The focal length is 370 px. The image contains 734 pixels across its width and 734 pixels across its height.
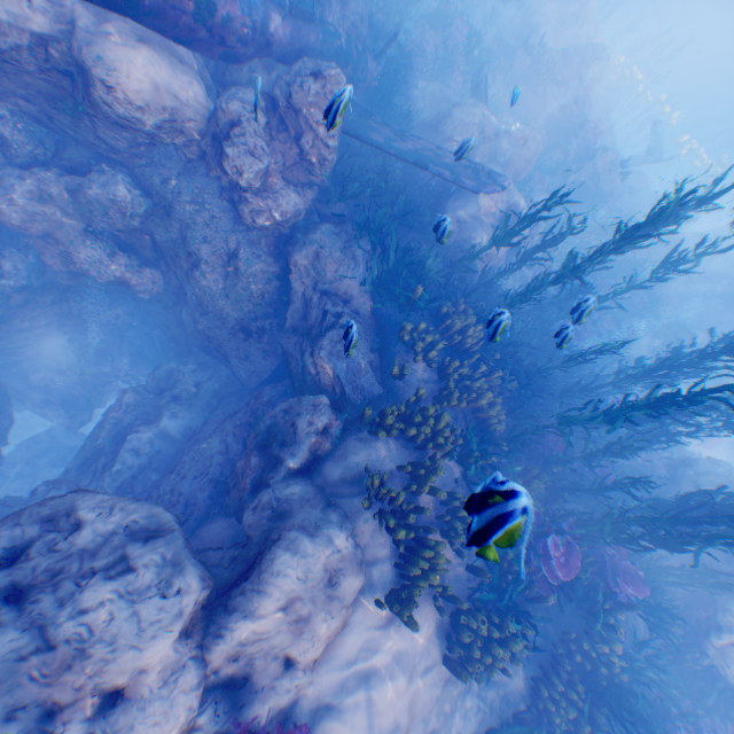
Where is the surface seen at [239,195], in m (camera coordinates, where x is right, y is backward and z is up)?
(-2.95, -8.45, 3.95)

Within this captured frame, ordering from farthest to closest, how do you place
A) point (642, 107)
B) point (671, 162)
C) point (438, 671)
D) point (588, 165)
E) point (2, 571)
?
point (642, 107)
point (671, 162)
point (588, 165)
point (438, 671)
point (2, 571)

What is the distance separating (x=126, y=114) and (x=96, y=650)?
8.42 metres

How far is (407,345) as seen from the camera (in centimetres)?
871

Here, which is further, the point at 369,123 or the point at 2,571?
the point at 369,123

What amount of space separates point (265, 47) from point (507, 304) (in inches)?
320

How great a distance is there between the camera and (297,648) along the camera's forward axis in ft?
17.5

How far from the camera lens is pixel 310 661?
549 cm

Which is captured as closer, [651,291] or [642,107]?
[651,291]

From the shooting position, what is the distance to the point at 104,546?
5.05 metres

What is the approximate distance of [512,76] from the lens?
19.6 metres

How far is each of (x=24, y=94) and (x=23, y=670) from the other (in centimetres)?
965

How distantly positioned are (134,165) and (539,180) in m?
17.1

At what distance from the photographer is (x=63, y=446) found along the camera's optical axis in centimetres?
1555

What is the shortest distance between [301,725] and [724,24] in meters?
88.0

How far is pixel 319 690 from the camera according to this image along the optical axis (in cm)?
549

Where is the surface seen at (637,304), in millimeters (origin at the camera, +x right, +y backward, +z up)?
(14017, -19047, 3244)

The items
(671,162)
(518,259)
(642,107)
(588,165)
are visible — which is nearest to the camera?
(518,259)

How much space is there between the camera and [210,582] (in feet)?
17.4

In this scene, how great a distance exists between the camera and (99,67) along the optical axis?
245 inches

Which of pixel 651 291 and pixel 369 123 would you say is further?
pixel 651 291

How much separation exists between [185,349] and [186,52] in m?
8.00

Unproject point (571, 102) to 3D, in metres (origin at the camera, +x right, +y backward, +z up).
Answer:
(10.35, -18.56, 13.37)
